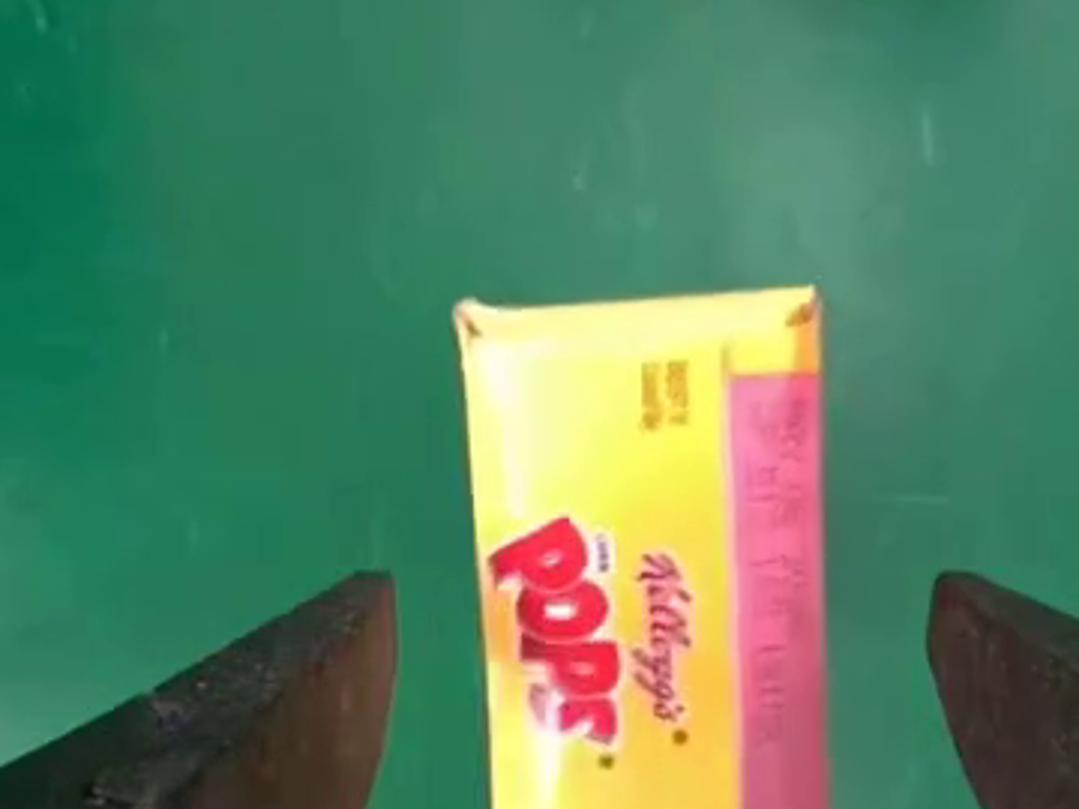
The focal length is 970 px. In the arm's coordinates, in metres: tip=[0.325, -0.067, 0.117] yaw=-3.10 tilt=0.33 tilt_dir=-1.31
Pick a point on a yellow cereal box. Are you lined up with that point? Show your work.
Yellow cereal box: at (645, 403)
Spot straight below the gripper: (667, 612)
Gap right in the image ≈ -0.002 m
Gap up in the image ≈ 0.024 m
Image right, in the arm's axes = (cos(yaw), sin(yaw)) = (cos(-3.10), sin(-3.10)) = (-0.999, -0.042)
Image up, in the arm's axes = (-sin(yaw), cos(yaw)) = (0.042, -0.999)
Move = gap right × image right + gap up × image up = -0.002 × (-0.999, -0.042) + 0.024 × (0.042, -0.999) = (0.003, -0.024) m
Goal = tip + move = (0.325, -0.067) + (0.003, -0.024) = (0.328, -0.091) m
Length of the move = √(0.003² + (-0.024)²) = 0.024 m
Lined up (within 0.02 m)? 0.024 ≥ 0.02, so no
